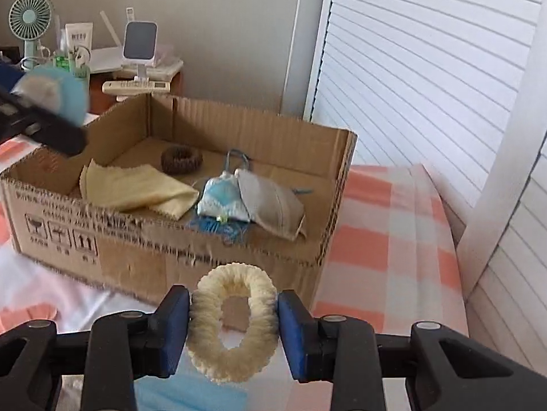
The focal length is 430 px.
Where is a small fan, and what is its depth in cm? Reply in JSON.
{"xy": [31, 11], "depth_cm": 76.8}
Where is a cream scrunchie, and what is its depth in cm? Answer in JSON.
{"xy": [224, 366], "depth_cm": 12.6}
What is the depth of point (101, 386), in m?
0.07
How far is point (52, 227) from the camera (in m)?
0.30
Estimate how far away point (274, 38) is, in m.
1.04
